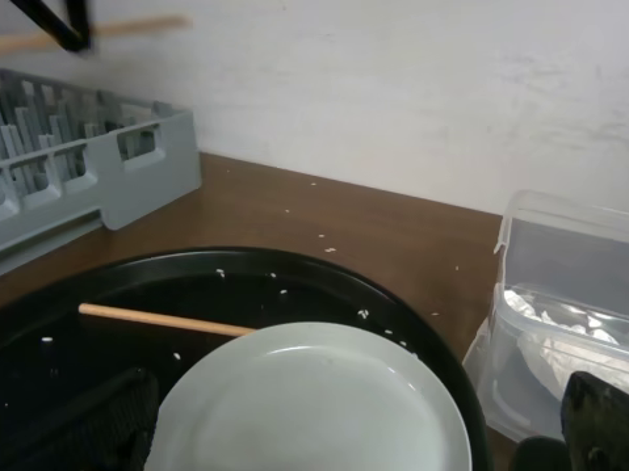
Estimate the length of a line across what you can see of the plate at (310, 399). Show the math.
True span ≈ 17.9 cm
Edge pixels: (167, 397), (451, 397)
Span in pixels = 451 - 167 = 284 px
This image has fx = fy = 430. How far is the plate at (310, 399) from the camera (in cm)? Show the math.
Depth = focal length × true span / span in pixels = 430 × 17.9 / 284 = 27.1 cm
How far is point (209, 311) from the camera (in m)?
0.363
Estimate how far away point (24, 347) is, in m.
0.309
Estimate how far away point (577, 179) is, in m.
0.561
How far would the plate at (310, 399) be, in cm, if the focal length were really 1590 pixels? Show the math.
Depth = focal length × true span / span in pixels = 1590 × 17.9 / 284 = 100.2 cm
